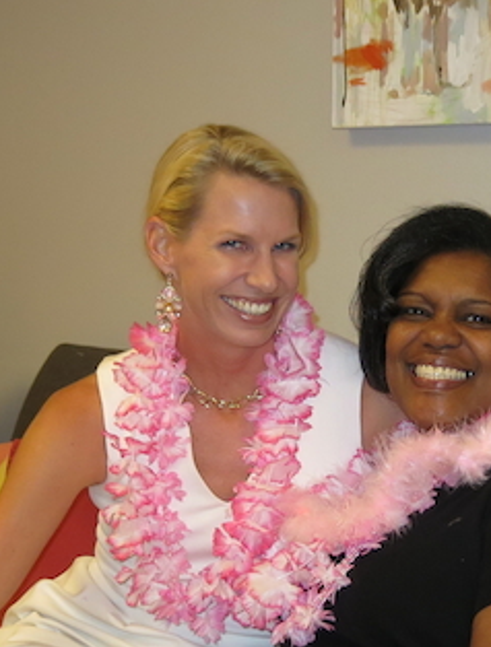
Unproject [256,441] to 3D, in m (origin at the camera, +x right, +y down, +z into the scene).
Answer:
(0.01, 0.15, 1.81)

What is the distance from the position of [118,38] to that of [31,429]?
152 centimetres

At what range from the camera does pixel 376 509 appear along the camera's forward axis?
5.18 ft

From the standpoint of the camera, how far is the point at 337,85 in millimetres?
2583

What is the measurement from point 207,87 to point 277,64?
0.22m

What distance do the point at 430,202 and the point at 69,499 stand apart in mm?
970

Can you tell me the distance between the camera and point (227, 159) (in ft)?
6.08

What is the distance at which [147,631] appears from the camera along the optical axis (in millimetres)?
1784

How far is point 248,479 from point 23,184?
1.86 metres

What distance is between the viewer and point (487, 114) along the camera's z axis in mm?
2319

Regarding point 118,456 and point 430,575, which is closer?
point 430,575

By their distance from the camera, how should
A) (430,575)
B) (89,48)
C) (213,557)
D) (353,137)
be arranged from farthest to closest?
(89,48) > (353,137) > (213,557) > (430,575)

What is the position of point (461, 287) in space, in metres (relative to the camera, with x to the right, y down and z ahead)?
(0.25, -0.04, 1.61)

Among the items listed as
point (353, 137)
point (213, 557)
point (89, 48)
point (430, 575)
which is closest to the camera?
point (430, 575)

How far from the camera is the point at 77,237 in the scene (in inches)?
131

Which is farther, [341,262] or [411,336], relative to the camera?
[341,262]

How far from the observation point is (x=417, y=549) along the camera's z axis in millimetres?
1505

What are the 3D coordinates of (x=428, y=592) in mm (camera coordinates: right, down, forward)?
(195, 287, 1467)

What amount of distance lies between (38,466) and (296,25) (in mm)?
1249

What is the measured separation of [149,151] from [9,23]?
644 mm

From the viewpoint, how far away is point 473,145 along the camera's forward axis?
2406mm

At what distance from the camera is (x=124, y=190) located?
3180mm

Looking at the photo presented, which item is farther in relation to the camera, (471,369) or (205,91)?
(205,91)
